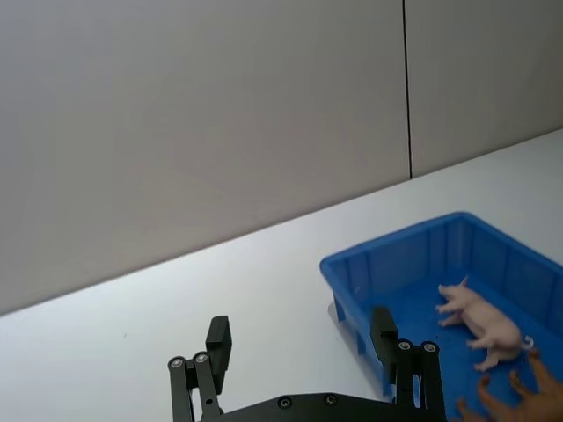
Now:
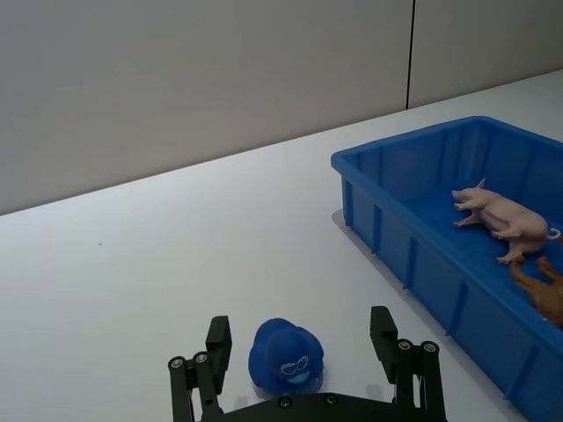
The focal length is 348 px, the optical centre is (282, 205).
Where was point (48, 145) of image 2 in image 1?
[82, 239]
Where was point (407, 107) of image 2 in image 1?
[411, 176]
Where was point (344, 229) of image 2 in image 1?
[336, 323]
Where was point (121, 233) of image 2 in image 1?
[140, 326]
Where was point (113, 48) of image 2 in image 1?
[134, 156]
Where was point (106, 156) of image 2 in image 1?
[130, 245]
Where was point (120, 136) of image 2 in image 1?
[143, 227]
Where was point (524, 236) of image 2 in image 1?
[498, 346]
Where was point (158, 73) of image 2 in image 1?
[174, 171]
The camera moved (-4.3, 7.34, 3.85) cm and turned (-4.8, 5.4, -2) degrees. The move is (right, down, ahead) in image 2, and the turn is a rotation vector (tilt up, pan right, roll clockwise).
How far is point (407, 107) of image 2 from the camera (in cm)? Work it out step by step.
Same point in image 1: (411, 176)
Lens distortion: small
Without the rotation = (411, 176) rotated by (4.8, -5.4, 2) degrees = (377, 152)
Disparity in y = 152 - 107 = 45 px
Pixels from centre = 152 - 205 = -53 px
Depth = (focal length · move down - pixels from centre · move ahead) / disparity = (348 · 7.34 - (-53) · 3.85) / 45 = (2554.32 - (-204.05)) / 45 = 2758.37 / 45 = 61.3 cm
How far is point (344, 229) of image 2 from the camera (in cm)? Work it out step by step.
Same point in image 1: (336, 323)
Lens distortion: small
Without the rotation = (336, 323) rotated by (4.8, -5.4, 2) degrees = (298, 292)
Disparity in y = 292 - 229 = 63 px
Pixels from centre = 292 - 205 = 87 px
Depth = (focal length · move down - pixels from centre · move ahead) / disparity = (348 · 7.34 - 87 · 3.85) / 63 = (2554.32 - 334.95) / 63 = 2219.37 / 63 = 35.2 cm
